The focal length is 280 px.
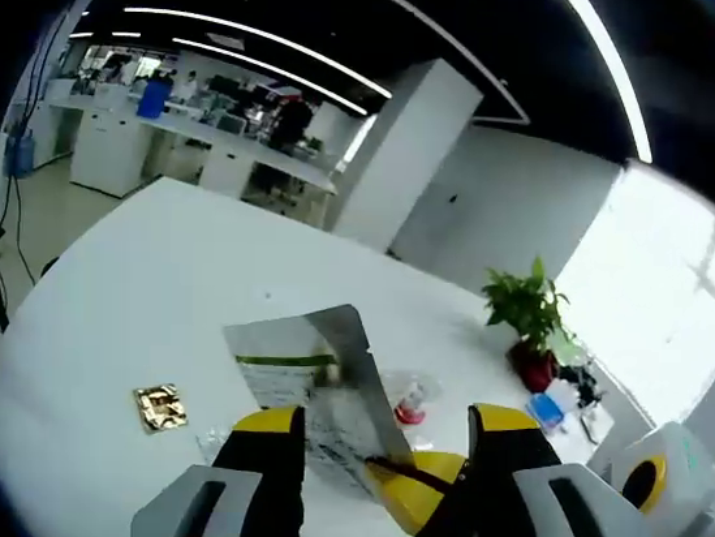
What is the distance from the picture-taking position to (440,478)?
0.100 meters

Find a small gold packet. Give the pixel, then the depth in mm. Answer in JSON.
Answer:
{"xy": [159, 407], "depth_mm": 243}

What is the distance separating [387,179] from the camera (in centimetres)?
271.3

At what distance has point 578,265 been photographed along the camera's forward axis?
1762 mm

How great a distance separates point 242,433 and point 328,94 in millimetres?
5988

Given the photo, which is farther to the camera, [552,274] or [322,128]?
[322,128]

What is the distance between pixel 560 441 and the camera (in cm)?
55.2

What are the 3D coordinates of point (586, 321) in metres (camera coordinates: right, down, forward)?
(1.807, 0.380, 1.596)

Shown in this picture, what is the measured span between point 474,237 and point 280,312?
8.707 feet

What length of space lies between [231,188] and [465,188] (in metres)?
2.523

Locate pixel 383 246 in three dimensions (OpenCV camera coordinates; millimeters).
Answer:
(301, -250, 3188)

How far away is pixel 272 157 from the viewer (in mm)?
2491

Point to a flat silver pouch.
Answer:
(306,368)

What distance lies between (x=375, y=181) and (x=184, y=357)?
2.611 meters

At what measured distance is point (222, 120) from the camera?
9.300 ft

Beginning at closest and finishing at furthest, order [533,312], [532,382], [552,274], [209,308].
[209,308] < [532,382] < [533,312] < [552,274]

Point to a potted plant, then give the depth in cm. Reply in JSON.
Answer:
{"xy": [528, 306], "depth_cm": 85.2}

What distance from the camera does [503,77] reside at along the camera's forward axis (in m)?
2.060

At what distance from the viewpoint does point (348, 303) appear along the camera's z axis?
2.372 ft

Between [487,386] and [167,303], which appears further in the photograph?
[487,386]

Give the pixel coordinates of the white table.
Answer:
(130, 296)
